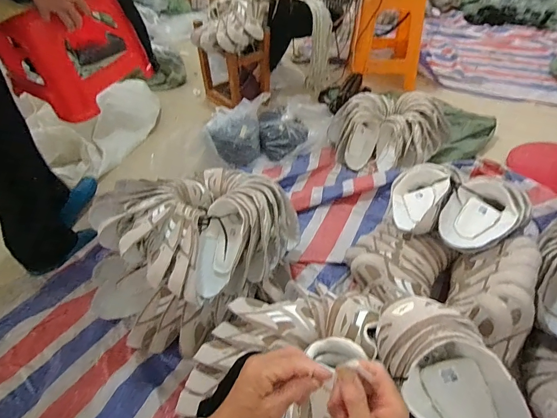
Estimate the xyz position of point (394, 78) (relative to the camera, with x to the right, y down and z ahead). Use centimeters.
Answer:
(61.2, -68.8, 185.6)

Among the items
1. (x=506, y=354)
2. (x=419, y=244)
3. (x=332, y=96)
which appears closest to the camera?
(x=506, y=354)

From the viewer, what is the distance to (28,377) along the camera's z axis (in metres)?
0.86

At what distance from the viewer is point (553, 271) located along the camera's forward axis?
0.86m

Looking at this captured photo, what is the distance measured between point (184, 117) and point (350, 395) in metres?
1.65

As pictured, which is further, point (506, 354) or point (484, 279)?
point (484, 279)

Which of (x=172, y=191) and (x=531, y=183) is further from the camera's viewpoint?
(x=531, y=183)

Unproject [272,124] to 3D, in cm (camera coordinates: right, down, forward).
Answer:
(-2.6, -37.0, 153.1)

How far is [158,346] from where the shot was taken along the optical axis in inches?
34.44

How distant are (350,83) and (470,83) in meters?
0.72

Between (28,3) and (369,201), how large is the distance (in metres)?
1.08

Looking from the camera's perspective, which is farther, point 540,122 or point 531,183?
point 540,122

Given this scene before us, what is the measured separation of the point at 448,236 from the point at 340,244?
33.5cm

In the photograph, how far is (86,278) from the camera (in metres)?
1.04

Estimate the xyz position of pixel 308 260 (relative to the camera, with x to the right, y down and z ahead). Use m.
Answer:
(0.093, 0.162, 1.101)

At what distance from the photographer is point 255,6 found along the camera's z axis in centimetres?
146.6

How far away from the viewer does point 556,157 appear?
133.9cm

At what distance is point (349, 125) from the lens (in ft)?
4.63

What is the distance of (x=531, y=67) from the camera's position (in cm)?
193.8

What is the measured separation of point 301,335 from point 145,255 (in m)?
0.45

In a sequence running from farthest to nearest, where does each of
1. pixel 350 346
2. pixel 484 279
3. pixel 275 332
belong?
pixel 484 279 > pixel 275 332 > pixel 350 346

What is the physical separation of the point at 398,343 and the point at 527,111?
1652 millimetres

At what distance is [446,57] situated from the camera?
2.10m
